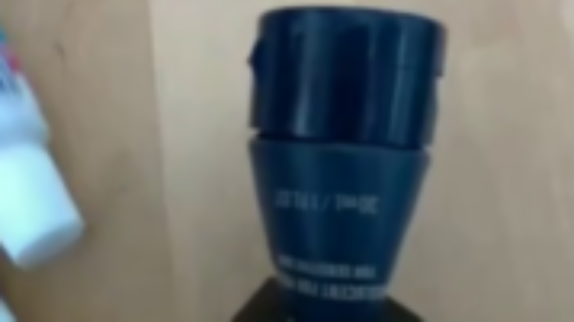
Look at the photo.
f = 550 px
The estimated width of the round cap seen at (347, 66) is 1.7 centimeters.
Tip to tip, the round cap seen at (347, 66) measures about 2.5 centimeters.
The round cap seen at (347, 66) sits 6.9 centimeters from the camera.
